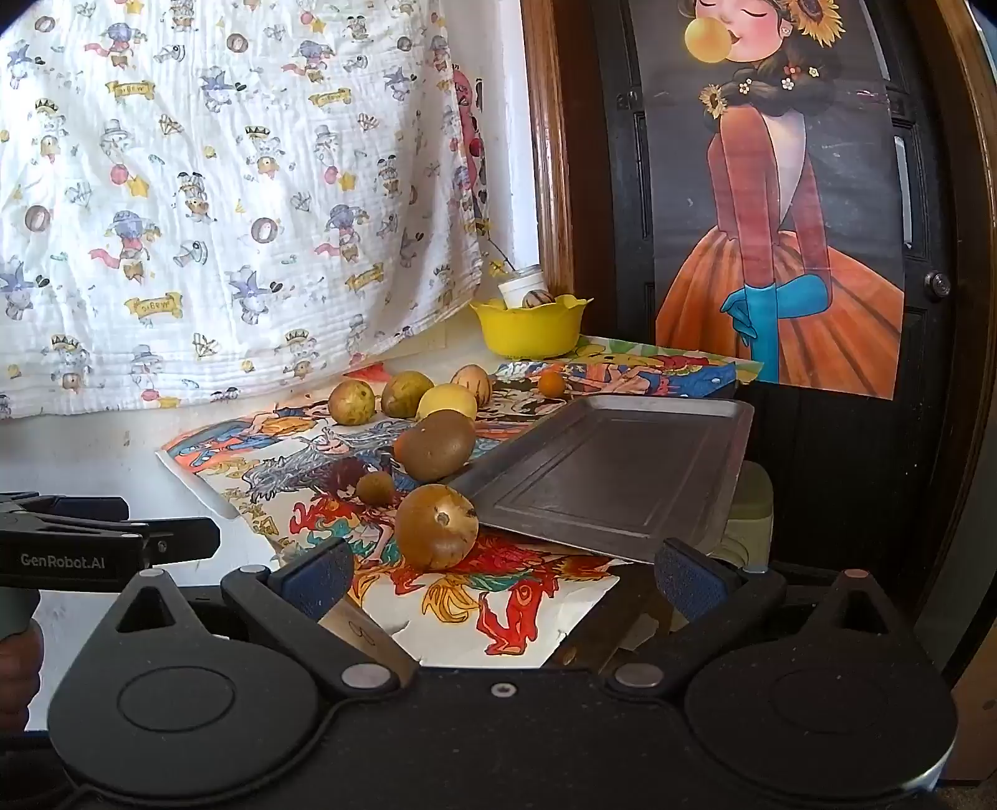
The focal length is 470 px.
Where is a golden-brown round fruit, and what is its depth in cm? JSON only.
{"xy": [437, 521], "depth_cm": 25.0}
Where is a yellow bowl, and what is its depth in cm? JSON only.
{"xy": [548, 330], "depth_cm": 75.8}
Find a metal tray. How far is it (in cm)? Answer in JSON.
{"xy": [614, 473], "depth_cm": 36.5}
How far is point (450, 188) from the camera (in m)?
0.743
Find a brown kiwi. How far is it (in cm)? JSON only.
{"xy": [430, 451], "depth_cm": 35.0}
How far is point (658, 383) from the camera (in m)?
0.567
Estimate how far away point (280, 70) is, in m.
0.445
